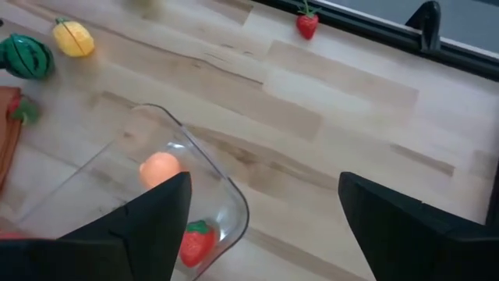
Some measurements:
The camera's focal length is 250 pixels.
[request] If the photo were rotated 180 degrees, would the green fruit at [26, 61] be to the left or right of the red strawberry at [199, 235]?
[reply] right
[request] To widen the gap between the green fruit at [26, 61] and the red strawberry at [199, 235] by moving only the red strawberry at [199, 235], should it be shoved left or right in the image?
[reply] right
